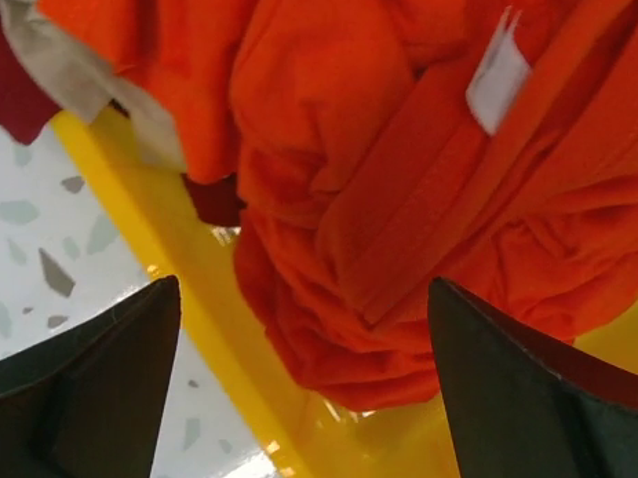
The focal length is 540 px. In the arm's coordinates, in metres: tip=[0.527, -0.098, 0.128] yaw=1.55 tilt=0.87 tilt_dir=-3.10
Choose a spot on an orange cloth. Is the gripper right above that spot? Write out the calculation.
Orange cloth: at (283, 15)
Spot straight below the gripper: (314, 274)
Gap right in the image ≈ -0.006 m
Gap up in the image ≈ 0.077 m
Image right, in the arm's axes = (cos(yaw), sin(yaw)) = (cos(1.55), sin(1.55)) = (0.021, 1.000)
Image up, in the arm's axes = (-sin(yaw), cos(yaw)) = (-1.000, 0.021)
Move = gap right × image right + gap up × image up = -0.006 × (0.021, 1.000) + 0.077 × (-1.000, 0.021) = (-0.077, -0.004) m
Goal = tip + move = (0.527, -0.098) + (-0.077, -0.004) = (0.450, -0.102) m
Distance to move = √((-0.077)² + (-0.004)²) = 0.077 m
Lined up (within 0.02 m)? 0.077 ≥ 0.02, so no
